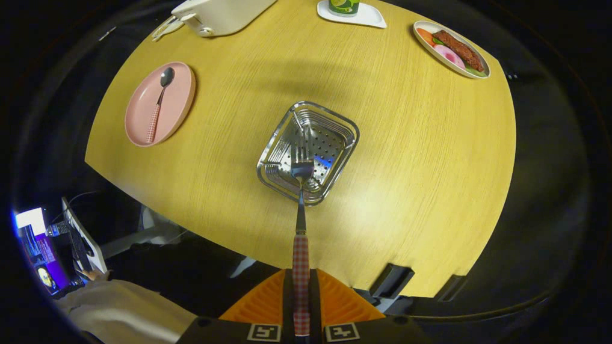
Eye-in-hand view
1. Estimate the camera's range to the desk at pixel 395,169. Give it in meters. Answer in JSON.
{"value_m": 0.274}
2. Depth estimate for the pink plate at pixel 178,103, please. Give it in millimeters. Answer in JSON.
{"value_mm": 299}
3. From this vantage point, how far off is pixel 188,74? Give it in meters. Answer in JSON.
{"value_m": 0.281}
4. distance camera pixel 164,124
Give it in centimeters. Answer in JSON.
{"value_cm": 30.4}
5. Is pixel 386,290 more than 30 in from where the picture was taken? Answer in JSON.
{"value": false}
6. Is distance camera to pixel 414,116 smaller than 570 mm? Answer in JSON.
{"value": true}
